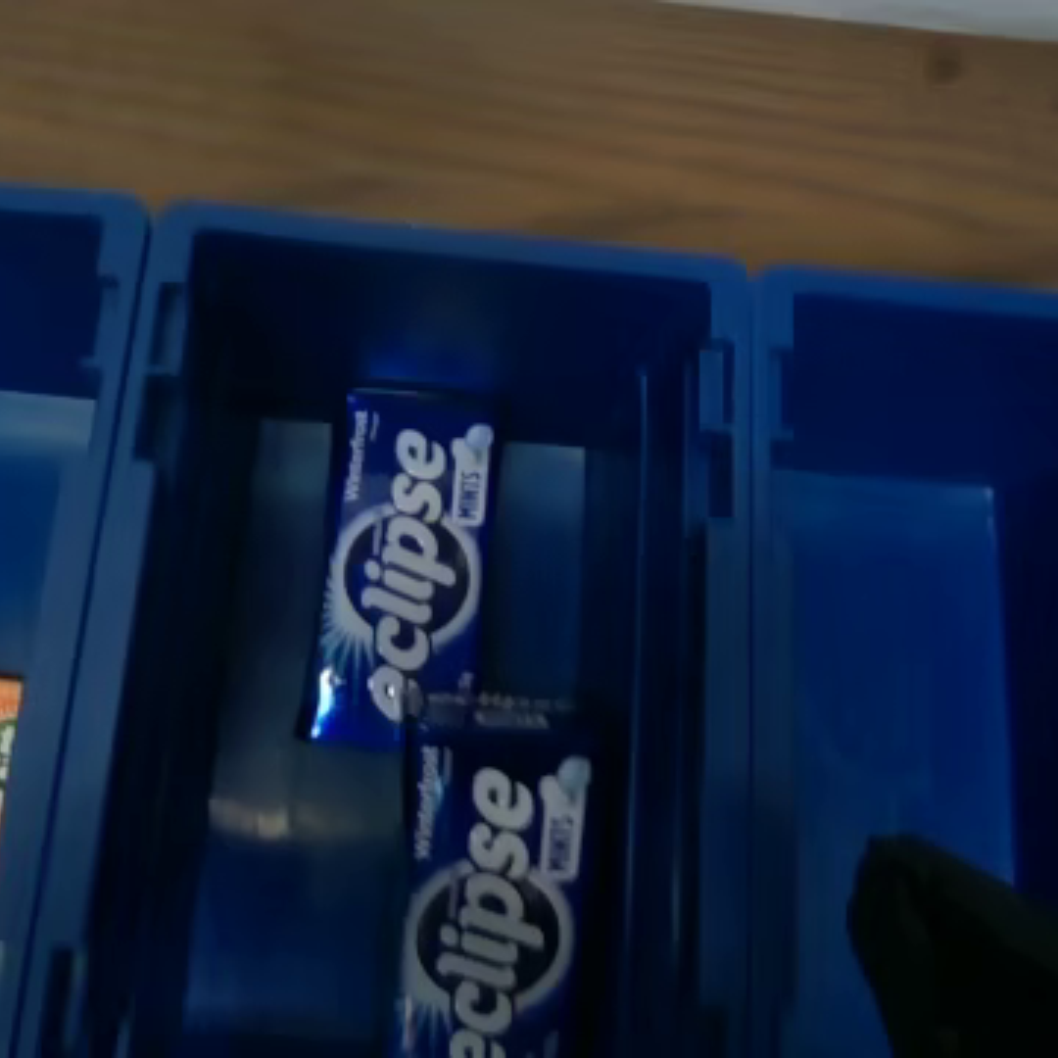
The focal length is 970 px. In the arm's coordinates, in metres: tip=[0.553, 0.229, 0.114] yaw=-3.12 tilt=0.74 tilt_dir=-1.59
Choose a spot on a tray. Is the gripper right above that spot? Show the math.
Tray: at (436, 251)
Where the gripper would land: (398, 809)
Error right in the picture ≈ 0.003 m
Error up in the picture ≈ 0.091 m
Picture right, in the arm's axes = (cos(yaw), sin(yaw)) = (cos(-3.12), sin(-3.12)) = (-1.000, -0.022)
Picture up, in the arm's axes = (-sin(yaw), cos(yaw)) = (0.022, -1.000)
Move = error right * picture right + error up * picture up = 0.003 * (-1.000, -0.022) + 0.091 * (0.022, -1.000) = (-0.001, -0.091) m
Target = tip + move = (0.553, 0.229) + (-0.001, -0.091) = (0.552, 0.138) m
Length of the move = sqrt((-0.001)^2 + (-0.091)^2) = 0.091 m
Lined up (within 0.02 m)? 0.091 >= 0.02, so no
